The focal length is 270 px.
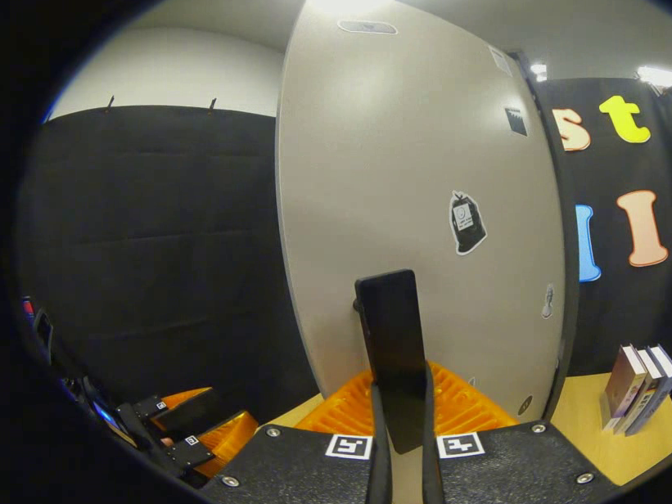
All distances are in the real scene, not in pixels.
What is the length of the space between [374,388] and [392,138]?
17.6 centimetres

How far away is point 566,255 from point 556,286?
61mm

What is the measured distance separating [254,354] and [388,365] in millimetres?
1101

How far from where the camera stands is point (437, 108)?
0.583 ft

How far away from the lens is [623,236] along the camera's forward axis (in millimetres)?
446

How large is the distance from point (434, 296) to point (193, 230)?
100.8 cm

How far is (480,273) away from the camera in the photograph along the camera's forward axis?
0.198 metres

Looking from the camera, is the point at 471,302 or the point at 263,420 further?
the point at 263,420

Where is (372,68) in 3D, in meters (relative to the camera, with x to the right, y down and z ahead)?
(0.016, -0.160, 0.153)

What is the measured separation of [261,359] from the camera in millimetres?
1059

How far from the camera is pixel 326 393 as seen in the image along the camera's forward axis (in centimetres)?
13.2

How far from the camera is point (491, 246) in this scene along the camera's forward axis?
20.4 centimetres

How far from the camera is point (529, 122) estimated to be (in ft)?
0.816

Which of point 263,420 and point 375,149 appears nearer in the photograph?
point 375,149

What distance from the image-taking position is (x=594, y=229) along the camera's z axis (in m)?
0.526

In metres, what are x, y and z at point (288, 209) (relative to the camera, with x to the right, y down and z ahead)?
(-0.025, -0.024, 0.130)

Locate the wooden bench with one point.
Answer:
(615, 446)

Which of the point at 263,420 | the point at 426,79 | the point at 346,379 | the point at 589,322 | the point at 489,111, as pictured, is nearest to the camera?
the point at 346,379
